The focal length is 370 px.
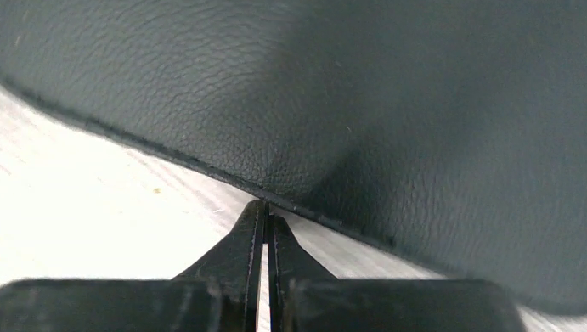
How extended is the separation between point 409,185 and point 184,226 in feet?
0.311

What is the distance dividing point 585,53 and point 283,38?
0.088 metres

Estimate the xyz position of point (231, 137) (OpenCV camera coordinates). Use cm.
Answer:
(-2.2, -1.0, 12.9)

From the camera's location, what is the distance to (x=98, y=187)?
6.10 inches

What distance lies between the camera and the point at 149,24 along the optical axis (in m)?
0.125

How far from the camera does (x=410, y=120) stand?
0.118 m

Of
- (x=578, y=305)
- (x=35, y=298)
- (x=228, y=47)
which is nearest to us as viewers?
(x=35, y=298)

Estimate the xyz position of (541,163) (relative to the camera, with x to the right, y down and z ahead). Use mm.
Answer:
(78, -1, 119)

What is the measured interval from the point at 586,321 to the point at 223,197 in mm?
159

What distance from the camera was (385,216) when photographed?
12.8 centimetres

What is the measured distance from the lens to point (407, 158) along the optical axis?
121mm

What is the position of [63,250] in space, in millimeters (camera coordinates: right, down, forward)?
(-111, 41, 169)

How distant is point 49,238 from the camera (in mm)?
167

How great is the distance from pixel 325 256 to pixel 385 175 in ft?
0.167

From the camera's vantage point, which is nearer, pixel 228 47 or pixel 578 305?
pixel 228 47

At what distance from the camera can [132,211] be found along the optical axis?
157 millimetres

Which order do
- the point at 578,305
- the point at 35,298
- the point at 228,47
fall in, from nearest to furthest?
the point at 35,298 < the point at 228,47 < the point at 578,305

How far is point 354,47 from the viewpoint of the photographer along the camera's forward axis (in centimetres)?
11.4

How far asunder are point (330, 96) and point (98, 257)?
0.133 meters

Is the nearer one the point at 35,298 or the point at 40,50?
the point at 35,298

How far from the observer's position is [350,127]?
0.121 meters

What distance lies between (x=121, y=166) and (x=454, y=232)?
0.430ft

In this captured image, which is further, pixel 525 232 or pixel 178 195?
pixel 178 195
